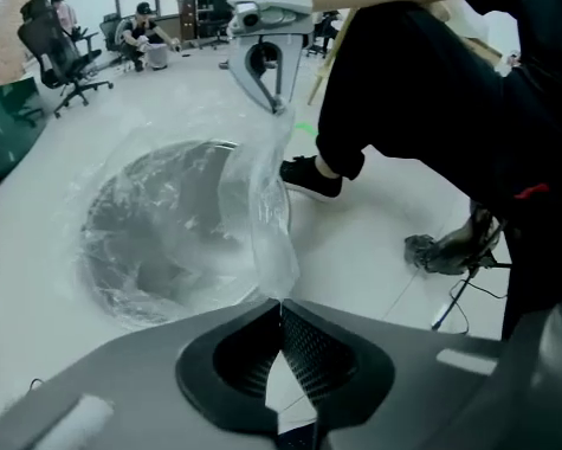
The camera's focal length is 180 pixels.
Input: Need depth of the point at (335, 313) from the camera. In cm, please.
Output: 8.9cm
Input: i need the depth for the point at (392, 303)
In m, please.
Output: 0.458m
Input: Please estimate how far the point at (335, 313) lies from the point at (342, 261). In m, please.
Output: 0.451m
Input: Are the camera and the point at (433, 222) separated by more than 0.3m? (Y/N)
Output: Y
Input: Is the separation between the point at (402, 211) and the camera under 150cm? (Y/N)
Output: Y
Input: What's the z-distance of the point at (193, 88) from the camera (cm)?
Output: 107.1cm
